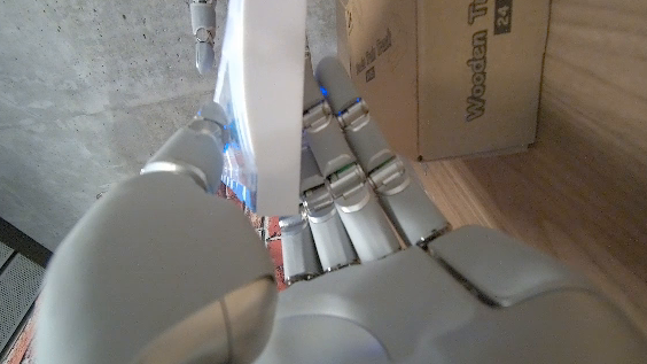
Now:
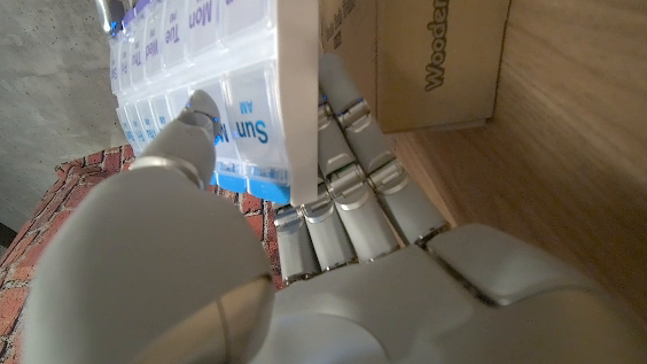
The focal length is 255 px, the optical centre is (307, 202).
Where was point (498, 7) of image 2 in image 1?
[535, 41]
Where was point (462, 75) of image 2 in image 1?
[503, 104]
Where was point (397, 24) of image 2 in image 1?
[437, 63]
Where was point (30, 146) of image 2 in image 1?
[76, 177]
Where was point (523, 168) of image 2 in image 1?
[573, 192]
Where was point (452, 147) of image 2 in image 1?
[491, 171]
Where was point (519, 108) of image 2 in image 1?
[564, 134]
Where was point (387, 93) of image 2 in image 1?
[428, 124]
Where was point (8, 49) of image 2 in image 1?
[65, 93]
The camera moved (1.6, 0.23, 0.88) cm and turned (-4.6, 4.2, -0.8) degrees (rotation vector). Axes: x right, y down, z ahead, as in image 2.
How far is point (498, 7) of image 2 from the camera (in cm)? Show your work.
Match in image 1: (535, 41)
Lens distortion: small, but non-square pixels can throw off triangulation
Estimated depth ≈ 12.5 cm
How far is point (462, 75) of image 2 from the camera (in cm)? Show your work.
Match in image 1: (503, 104)
Lens distortion: small, but non-square pixels can throw off triangulation
Estimated depth ≈ 13.5 cm
